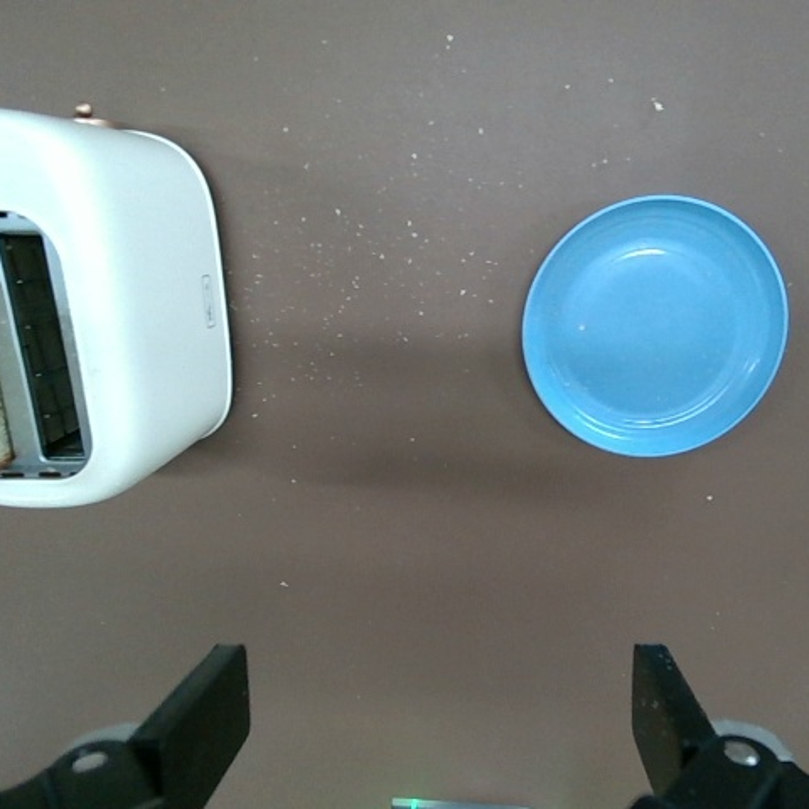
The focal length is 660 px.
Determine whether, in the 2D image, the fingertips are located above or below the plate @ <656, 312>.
In the 2D image, the fingertips are below the plate @ <656, 312>.
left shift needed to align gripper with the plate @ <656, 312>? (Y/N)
N
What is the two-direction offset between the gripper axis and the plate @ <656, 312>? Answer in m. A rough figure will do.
The alignment correction needed for the plate @ <656, 312> in the gripper frame is 0.14 m right and 0.11 m up.
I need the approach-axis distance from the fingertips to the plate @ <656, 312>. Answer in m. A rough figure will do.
Estimated 0.35 m.
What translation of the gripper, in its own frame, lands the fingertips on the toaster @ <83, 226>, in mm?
Go 200 mm left, 143 mm up and 188 mm forward.
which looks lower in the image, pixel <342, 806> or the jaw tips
Pixel <342, 806> is lower in the image.
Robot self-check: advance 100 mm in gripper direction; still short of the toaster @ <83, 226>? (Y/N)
Y
